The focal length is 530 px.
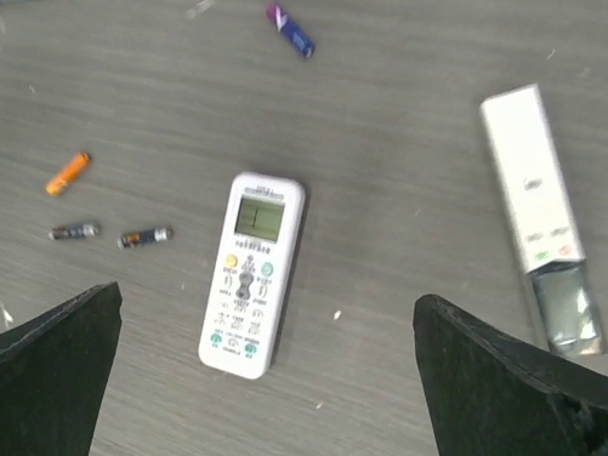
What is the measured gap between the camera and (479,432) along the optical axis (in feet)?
0.337

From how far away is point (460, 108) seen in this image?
13.08 inches

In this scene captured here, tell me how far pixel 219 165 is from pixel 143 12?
13.5 centimetres

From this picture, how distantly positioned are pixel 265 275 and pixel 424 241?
10.3 cm

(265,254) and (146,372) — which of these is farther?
(146,372)

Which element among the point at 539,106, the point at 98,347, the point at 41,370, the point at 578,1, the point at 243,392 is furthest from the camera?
the point at 243,392

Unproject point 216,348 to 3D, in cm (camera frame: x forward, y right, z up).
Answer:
(34.5, -5.9, -8.1)

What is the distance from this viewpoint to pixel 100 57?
403 millimetres

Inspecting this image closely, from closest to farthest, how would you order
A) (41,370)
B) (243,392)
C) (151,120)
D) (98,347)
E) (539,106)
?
(41,370), (98,347), (539,106), (243,392), (151,120)

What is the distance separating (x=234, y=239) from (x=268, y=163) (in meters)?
0.059

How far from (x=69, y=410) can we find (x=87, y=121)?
339mm

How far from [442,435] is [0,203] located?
1.380 feet

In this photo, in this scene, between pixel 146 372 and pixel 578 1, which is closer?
pixel 578 1

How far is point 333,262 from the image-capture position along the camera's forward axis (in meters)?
0.349

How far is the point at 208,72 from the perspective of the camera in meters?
0.378

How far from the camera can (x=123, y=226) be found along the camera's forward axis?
0.392 metres

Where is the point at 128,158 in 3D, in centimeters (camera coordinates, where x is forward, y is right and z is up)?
(39.3, -13.4, 5.3)

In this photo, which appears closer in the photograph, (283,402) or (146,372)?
(283,402)

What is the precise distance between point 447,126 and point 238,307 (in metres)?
0.175

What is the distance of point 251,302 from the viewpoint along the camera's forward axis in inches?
13.38

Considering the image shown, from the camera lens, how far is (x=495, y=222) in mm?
324

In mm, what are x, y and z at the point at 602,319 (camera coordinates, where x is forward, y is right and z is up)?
(307, 170, -53)

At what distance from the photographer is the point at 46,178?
41.2 centimetres
